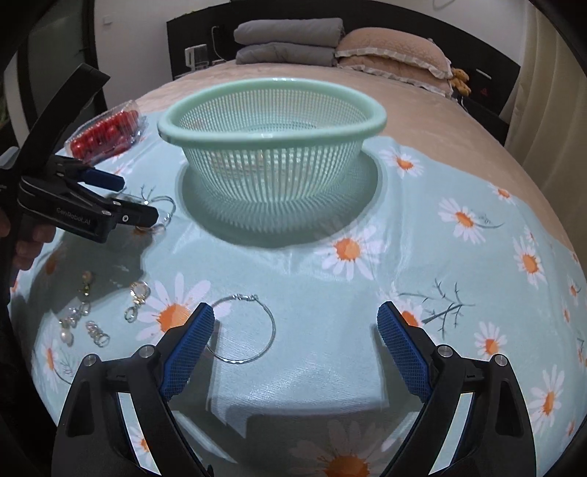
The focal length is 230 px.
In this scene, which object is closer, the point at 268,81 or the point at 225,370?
the point at 225,370

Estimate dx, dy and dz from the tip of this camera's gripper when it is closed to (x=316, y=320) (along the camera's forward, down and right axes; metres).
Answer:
(0.001, 0.010, 0.013)

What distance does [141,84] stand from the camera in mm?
1306

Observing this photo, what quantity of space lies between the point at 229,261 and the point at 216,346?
61mm

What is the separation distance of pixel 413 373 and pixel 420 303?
0.080 metres

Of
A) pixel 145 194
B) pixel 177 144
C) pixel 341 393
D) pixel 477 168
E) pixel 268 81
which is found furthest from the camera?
pixel 477 168

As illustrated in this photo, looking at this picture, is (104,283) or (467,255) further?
(467,255)

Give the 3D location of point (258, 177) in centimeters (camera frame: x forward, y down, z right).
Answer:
(15.0, -4.6, -2.3)

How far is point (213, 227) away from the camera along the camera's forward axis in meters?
0.175

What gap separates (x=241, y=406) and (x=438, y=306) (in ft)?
0.466

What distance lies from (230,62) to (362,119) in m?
1.476

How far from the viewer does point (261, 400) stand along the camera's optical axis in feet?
0.316

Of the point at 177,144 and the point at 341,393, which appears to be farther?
the point at 177,144

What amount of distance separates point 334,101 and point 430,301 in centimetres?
23.6

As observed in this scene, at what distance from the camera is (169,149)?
25.3 cm

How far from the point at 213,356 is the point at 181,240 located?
97 millimetres

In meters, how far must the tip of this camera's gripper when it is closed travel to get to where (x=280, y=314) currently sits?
0.011

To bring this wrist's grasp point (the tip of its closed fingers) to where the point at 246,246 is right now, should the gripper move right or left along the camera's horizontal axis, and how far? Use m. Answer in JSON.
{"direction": "left", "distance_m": 0.035}

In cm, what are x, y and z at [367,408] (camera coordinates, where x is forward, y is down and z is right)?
(9.2, 8.8, 4.0)

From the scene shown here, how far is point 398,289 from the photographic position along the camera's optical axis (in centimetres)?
14.5

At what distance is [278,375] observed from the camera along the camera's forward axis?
0.106 m

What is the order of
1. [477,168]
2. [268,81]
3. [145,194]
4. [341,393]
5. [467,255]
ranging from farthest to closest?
[477,168], [268,81], [145,194], [467,255], [341,393]

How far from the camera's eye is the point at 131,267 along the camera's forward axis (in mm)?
146

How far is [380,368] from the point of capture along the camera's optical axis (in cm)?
10.8

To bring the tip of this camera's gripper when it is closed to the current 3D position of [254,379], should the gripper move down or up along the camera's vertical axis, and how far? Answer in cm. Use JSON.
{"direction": "down", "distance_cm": 3.6}

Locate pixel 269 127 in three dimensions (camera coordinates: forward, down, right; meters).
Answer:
(0.275, -0.157, -0.031)

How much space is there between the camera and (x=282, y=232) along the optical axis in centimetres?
17.3
